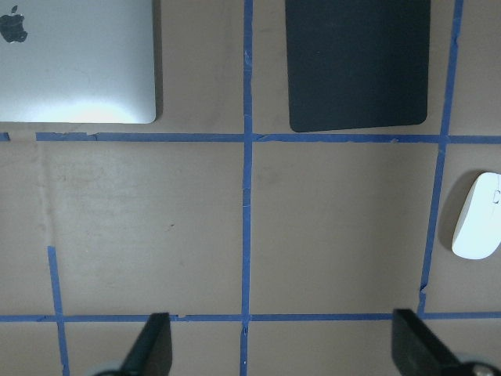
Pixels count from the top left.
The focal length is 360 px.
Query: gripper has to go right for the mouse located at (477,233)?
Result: yes
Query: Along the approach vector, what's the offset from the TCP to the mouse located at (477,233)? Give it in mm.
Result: 299 mm
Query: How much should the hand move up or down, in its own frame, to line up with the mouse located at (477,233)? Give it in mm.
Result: 27 mm down
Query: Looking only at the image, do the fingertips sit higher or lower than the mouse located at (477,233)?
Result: lower
